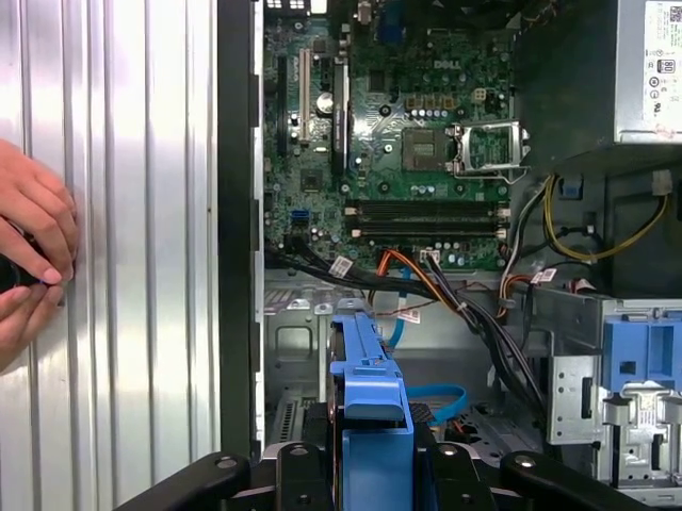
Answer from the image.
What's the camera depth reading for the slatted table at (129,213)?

Maybe 0.425 m.

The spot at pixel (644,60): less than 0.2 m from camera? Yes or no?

No.

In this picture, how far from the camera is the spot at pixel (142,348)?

The spot at pixel (142,348) sits about 0.430 m away.

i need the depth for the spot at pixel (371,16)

Approximately 0.388 m.

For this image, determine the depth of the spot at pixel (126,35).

I'd say 0.418 m.

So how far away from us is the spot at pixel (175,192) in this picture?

Roughly 0.426 m from the viewpoint.

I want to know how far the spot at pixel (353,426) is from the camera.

0.132 m, roughly.

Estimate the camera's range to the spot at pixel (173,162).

Depth: 0.425 m.

